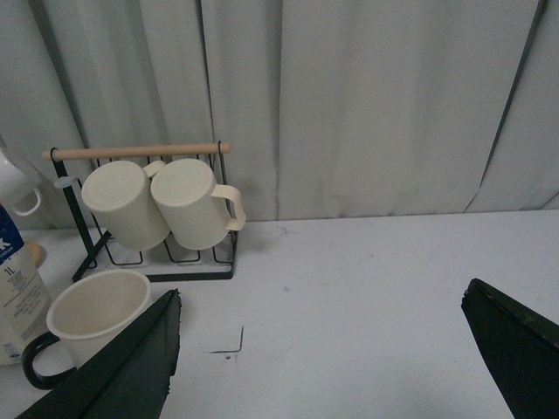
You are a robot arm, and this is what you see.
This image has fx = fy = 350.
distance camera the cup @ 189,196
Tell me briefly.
It's about 0.396 metres away.
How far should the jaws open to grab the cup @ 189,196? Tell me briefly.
0.083 metres
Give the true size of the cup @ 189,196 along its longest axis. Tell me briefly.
About 0.117 metres.
